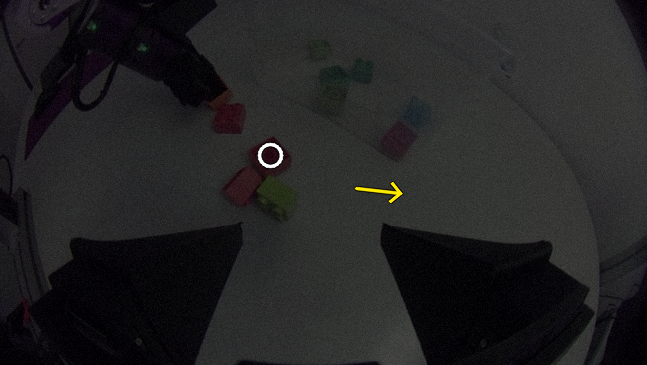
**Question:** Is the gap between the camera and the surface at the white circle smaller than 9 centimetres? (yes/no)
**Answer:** No.

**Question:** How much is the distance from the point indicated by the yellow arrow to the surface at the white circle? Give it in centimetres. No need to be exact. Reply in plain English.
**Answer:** Straight-line distance, the point indicated by the yellow arrow to the surface at the white circle: 14 centimetres.

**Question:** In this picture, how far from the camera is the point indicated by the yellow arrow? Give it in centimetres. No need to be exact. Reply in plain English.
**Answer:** In camera coordinates, the point indicated by the yellow arrow has a depth of 24 centimetres.

